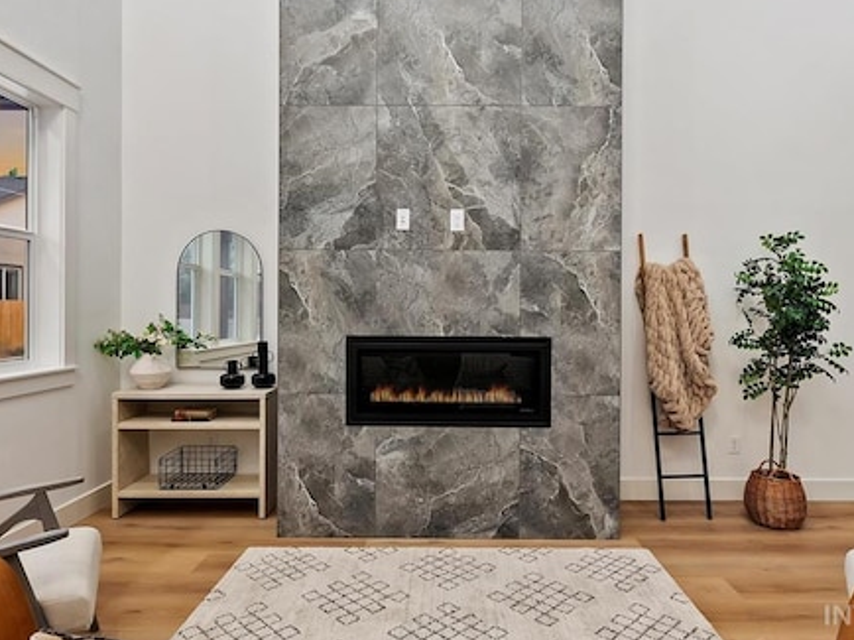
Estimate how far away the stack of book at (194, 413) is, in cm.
374.2
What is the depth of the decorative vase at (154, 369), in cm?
383.3
